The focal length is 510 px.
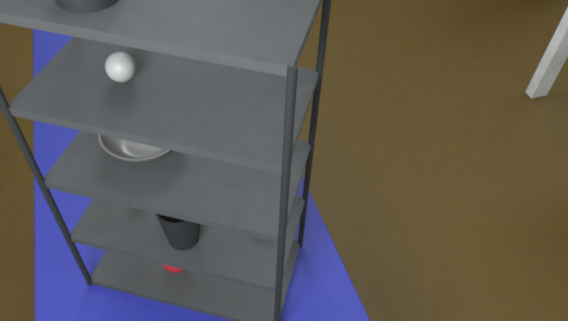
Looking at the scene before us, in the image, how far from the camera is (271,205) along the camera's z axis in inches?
31.11

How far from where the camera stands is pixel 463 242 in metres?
2.030

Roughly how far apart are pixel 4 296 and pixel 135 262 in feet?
3.396

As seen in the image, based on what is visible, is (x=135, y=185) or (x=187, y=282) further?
(x=187, y=282)

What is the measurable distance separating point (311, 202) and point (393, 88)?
162.1 centimetres

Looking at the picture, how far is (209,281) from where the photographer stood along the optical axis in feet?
3.420

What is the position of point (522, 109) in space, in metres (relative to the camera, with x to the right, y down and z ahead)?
(1.213, -0.260, 2.598)

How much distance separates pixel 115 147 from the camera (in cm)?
84.8

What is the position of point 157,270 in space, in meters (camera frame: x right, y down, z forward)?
(-0.262, 0.228, 1.054)

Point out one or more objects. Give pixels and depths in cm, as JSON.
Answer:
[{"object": "ball", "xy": [120, 67], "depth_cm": 70.5}]

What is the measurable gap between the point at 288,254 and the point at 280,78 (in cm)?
33.0

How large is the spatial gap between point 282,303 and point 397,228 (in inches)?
45.10

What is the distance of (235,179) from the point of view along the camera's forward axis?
82.3 centimetres

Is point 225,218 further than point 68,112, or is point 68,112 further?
point 225,218

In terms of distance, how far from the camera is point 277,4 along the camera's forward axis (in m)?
0.603

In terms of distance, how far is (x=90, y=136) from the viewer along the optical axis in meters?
0.876

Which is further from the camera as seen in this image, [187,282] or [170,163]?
[187,282]

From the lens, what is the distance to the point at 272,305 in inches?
39.79
